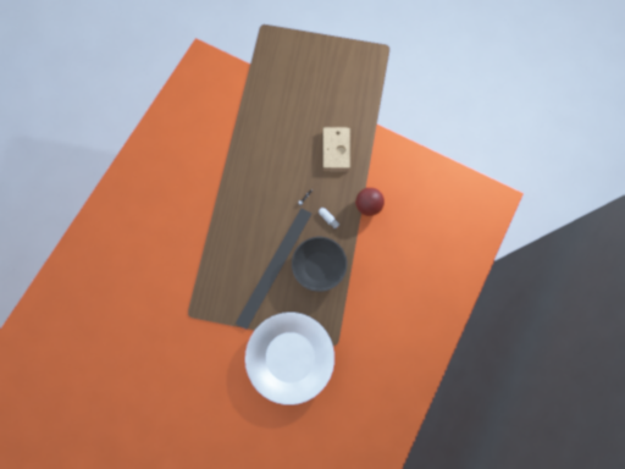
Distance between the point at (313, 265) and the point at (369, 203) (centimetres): 16.2
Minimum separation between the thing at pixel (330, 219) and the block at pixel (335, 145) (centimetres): 8.1
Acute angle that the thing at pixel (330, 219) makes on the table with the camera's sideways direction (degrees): 48
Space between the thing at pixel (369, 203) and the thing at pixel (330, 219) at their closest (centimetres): 4.6
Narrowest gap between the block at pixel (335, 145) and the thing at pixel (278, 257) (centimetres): 9.1
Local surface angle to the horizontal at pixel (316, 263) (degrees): 0
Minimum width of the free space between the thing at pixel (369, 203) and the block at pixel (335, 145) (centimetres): 5.5
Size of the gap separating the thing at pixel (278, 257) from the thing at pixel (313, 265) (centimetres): 2.3
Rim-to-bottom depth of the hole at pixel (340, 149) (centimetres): 0.9
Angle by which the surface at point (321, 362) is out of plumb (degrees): 61
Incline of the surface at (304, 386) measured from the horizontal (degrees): 29
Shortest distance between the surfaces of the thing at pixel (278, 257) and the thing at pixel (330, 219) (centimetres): 1.4
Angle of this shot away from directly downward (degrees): 14
